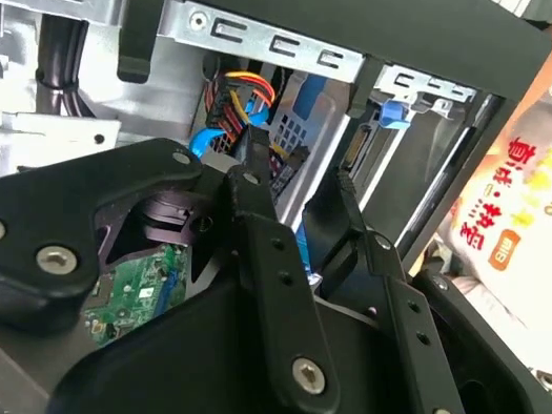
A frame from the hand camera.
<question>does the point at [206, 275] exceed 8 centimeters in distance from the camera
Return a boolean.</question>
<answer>True</answer>
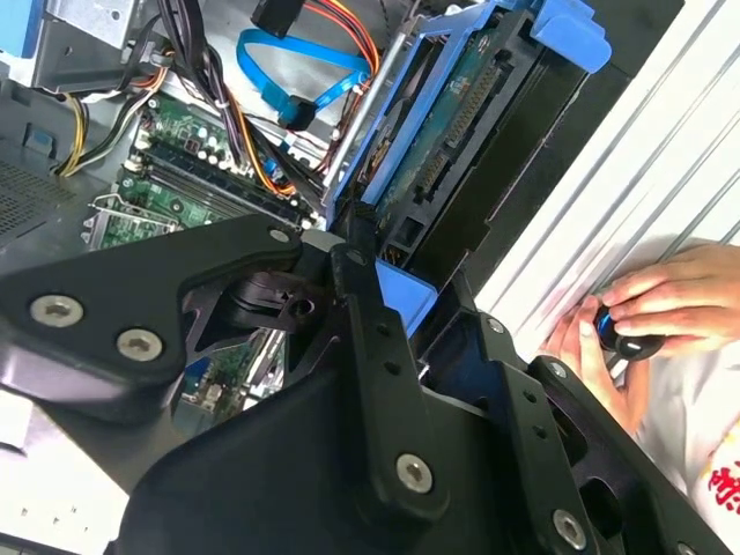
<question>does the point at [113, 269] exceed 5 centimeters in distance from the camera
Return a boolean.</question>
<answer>True</answer>
